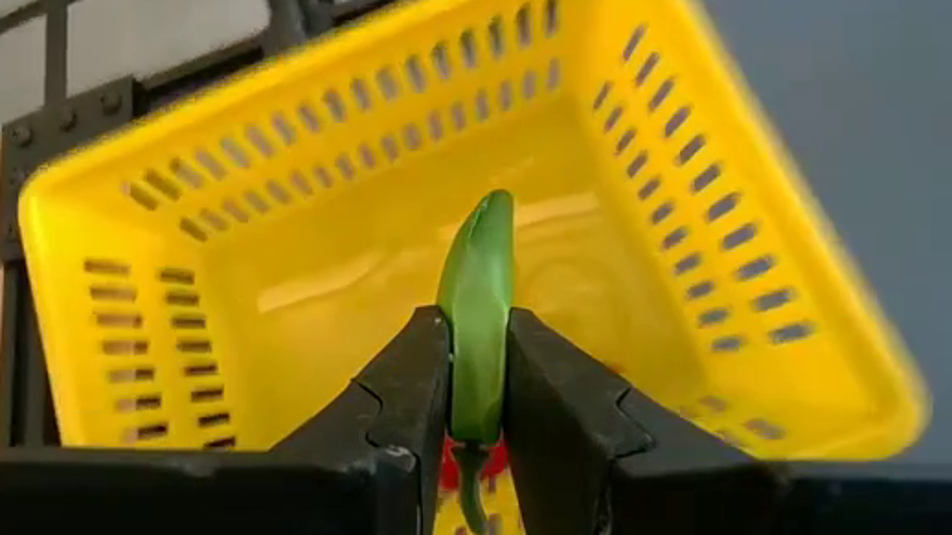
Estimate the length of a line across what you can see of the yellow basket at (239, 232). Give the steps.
Actual span ≈ 16.4 cm
Opposite edges: (39, 174), (804, 187)
Span in pixels = sqrt((804 - 39)^2 + (187 - 174)^2) = 765 px
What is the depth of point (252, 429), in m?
0.171
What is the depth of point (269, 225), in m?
0.185
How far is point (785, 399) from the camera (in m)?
0.119
